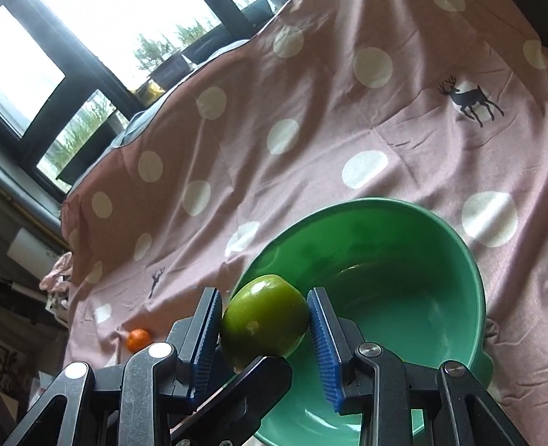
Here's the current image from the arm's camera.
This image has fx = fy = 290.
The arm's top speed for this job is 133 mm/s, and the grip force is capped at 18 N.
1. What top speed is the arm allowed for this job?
The arm's top speed is 133 mm/s.
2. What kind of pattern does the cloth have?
It has pale round dots scattered over it, along with a dark deer-like animal figure.
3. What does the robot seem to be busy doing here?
Moving a fruit into or out of a bowl.
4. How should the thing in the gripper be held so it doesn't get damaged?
Grip it gently but firmly around its sides so it doesn't bruise or slip.
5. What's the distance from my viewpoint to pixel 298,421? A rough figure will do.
8 inches
